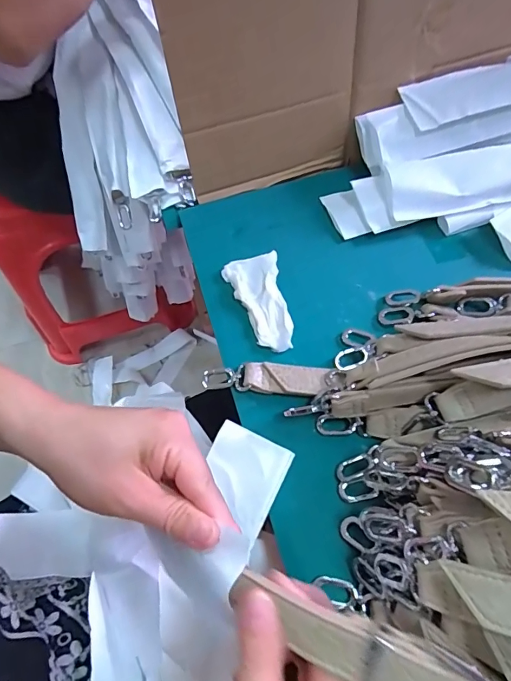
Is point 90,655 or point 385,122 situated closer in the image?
point 90,655

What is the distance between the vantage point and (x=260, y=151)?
0.427 metres

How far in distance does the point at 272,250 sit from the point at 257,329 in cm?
7.9

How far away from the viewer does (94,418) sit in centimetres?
23.6

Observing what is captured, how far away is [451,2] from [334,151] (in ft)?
0.493

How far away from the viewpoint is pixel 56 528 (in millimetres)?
383

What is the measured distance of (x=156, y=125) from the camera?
44.6 cm

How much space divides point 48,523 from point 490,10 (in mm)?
604

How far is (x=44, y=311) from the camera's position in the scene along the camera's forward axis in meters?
1.007

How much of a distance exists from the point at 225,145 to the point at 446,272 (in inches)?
9.34

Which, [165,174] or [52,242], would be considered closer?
[165,174]

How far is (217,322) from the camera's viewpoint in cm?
38.4

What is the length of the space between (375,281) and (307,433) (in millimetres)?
155

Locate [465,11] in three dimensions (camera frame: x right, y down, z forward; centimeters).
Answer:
(18.7, -29.3, 38.6)

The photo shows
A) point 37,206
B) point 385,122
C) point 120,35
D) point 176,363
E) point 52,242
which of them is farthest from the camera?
point 176,363

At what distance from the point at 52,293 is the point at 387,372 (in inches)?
51.07

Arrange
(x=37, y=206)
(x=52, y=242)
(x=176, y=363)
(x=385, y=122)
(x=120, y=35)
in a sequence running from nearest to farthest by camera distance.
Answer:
(x=385, y=122), (x=120, y=35), (x=37, y=206), (x=52, y=242), (x=176, y=363)

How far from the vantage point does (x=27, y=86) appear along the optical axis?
604 mm

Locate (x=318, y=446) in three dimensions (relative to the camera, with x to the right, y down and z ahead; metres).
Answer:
(0.048, 0.081, 0.330)

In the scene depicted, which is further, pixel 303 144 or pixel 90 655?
pixel 303 144

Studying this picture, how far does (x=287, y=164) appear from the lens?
0.444m

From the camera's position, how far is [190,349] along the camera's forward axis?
3.851ft

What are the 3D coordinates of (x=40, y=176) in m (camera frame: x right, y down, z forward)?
(-0.334, -0.254, 0.674)
